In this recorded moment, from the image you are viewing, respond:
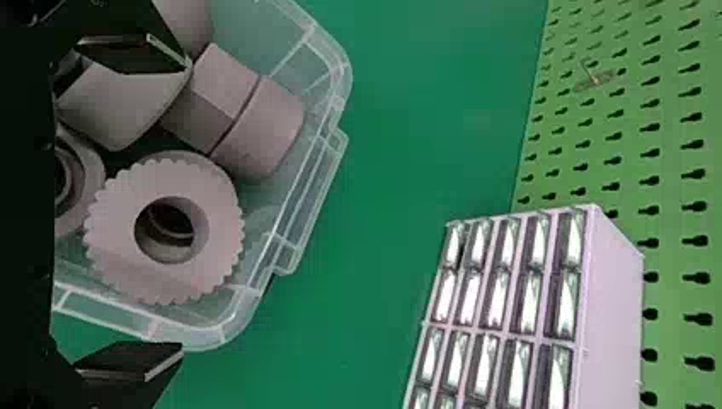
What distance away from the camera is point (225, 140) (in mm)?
326

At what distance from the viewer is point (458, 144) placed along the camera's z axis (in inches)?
25.41

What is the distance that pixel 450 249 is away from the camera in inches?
21.39

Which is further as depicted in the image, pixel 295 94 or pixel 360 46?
pixel 360 46

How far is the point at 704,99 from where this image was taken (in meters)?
0.534

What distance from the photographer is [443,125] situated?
62.8cm

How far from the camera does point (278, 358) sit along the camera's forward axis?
1.335 feet

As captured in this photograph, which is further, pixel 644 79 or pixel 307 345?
pixel 644 79

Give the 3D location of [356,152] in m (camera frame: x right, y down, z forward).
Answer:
(-0.008, -0.077, 0.515)

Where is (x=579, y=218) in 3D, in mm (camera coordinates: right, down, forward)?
(251, 13, 423)

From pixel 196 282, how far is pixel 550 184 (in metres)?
0.619

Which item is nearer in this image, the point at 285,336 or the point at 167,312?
the point at 167,312

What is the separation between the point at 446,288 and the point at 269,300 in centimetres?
25.3

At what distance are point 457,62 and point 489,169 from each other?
20.7 cm

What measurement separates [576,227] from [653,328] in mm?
174

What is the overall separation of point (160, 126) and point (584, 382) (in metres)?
0.489

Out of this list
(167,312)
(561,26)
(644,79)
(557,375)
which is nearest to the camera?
(167,312)

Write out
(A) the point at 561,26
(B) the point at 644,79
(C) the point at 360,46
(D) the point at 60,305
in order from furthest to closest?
(A) the point at 561,26
(B) the point at 644,79
(C) the point at 360,46
(D) the point at 60,305

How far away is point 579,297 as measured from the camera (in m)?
0.386

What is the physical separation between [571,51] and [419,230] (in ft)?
1.870

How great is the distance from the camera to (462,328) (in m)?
0.481

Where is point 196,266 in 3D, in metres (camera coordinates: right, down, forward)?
(-0.123, 0.044, 0.272)

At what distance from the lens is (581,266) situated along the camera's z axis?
0.400 meters
